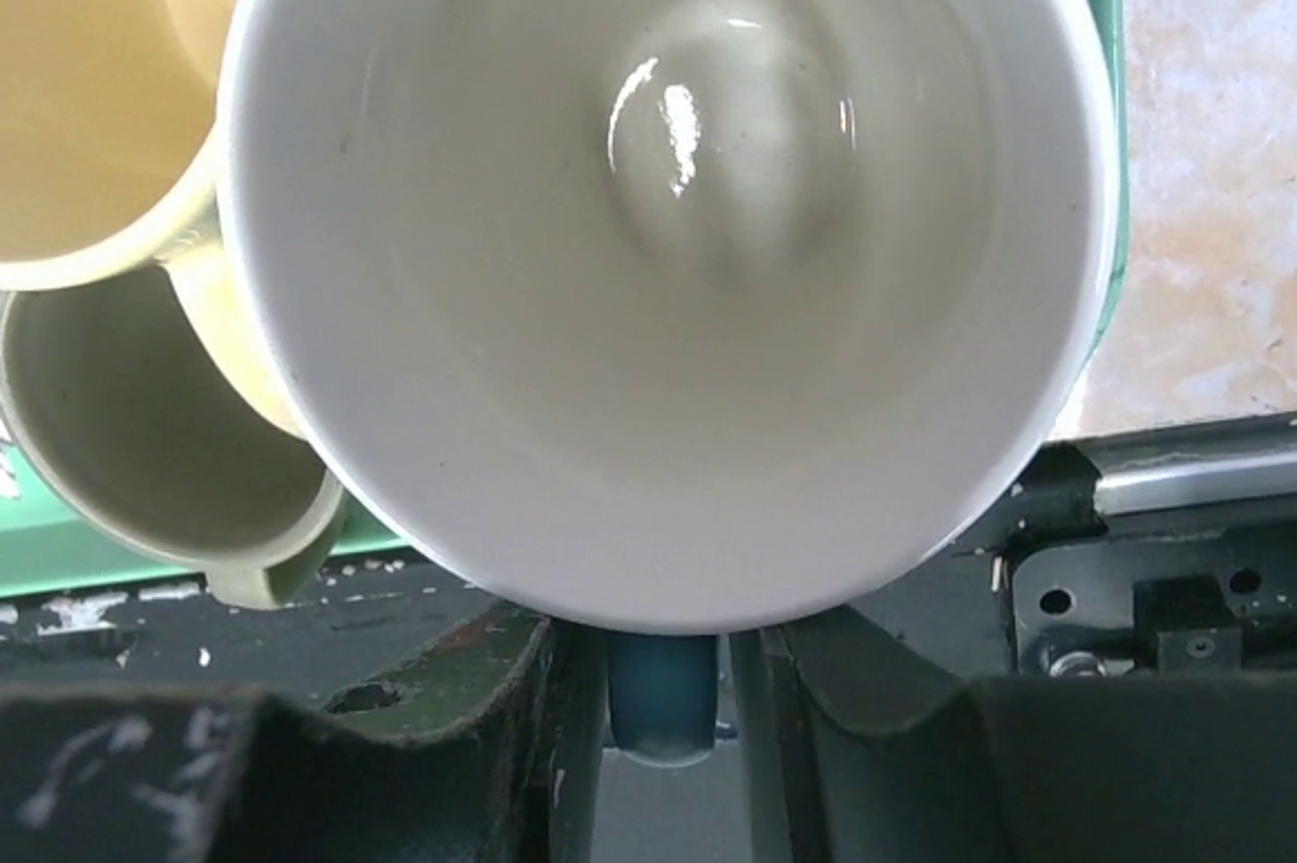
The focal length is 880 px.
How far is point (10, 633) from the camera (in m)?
0.252
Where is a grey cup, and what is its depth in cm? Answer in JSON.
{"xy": [112, 399], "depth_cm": 16.8}
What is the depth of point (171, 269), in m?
0.106
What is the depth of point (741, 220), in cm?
13.6
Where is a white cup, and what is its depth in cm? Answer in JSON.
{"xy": [689, 213], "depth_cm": 13.8}
